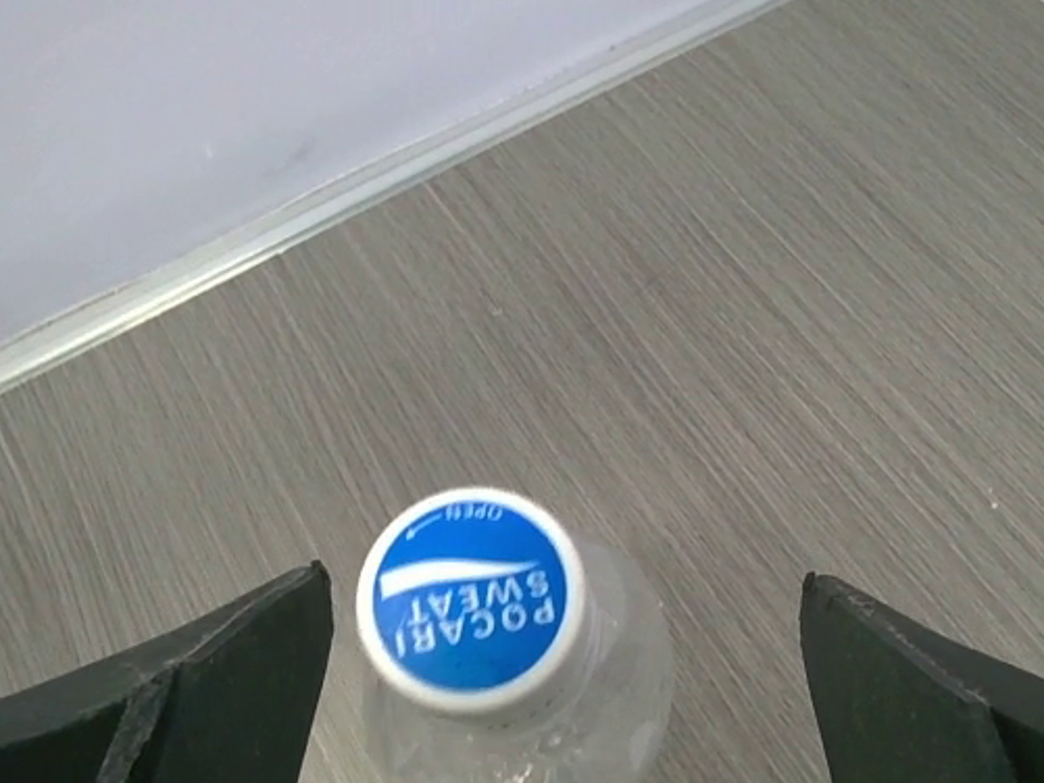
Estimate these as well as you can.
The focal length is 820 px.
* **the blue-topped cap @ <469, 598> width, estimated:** 3cm
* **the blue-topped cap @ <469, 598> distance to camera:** 10cm
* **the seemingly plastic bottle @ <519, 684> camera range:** 10cm
